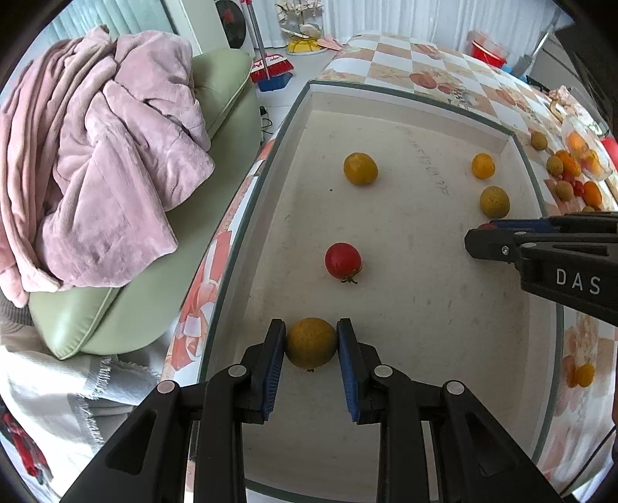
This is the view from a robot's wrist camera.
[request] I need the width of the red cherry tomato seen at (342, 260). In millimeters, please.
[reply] Roughly 21 mm.
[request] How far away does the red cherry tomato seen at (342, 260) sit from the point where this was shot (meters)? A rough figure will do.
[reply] Roughly 0.12 m.
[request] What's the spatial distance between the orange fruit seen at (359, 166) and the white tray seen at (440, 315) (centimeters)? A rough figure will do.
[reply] About 11 cm, straight-line.
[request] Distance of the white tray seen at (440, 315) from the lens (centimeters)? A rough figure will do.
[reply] The white tray seen at (440, 315) sits about 13 cm away.
